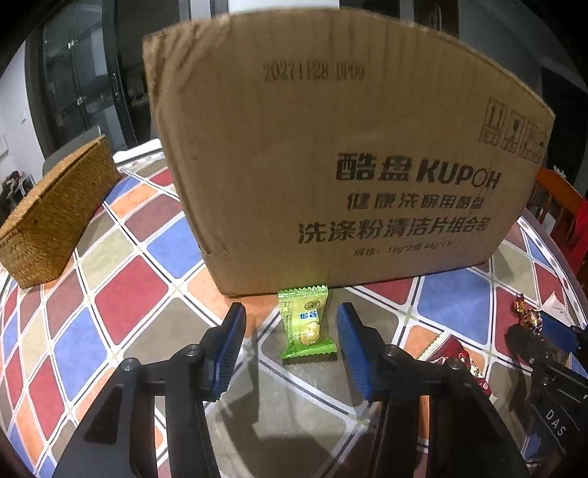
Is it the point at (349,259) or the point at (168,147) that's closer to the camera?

The point at (168,147)

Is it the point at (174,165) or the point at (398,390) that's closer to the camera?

The point at (398,390)

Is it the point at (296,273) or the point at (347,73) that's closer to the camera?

The point at (347,73)

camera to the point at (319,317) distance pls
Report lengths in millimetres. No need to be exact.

~125 millimetres

